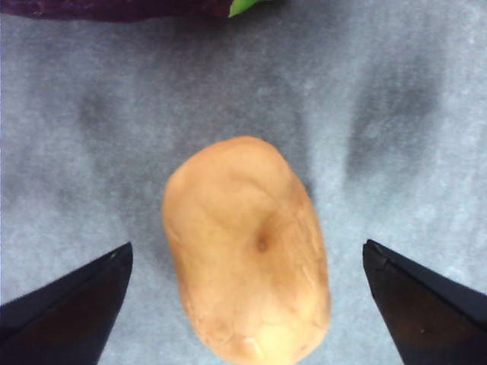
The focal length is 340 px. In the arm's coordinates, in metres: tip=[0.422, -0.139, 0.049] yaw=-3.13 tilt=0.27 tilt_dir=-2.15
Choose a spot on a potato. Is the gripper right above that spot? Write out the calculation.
Potato: at (249, 246)
Going straight down, the gripper lands at: (249, 253)
Gap right in the picture ≈ -0.003 m
Gap up in the picture ≈ 0.009 m
Picture right, in the arm's axes = (cos(yaw), sin(yaw)) = (cos(-3.13), sin(-3.13)) = (-1.000, -0.012)
Picture up, in the arm's axes = (-sin(yaw), cos(yaw)) = (0.012, -1.000)
Move = gap right · picture right + gap up · picture up = -0.003 · (-1.000, -0.012) + 0.009 · (0.012, -1.000) = (0.003, -0.009) m
Goal = tip + move = (0.422, -0.139) + (0.003, -0.009) = (0.425, -0.148) m
Length of the move = √(0.003² + (-0.009)²) = 0.009 m
Lined up (within 0.02 m)? 0.009 < 0.02, so yes
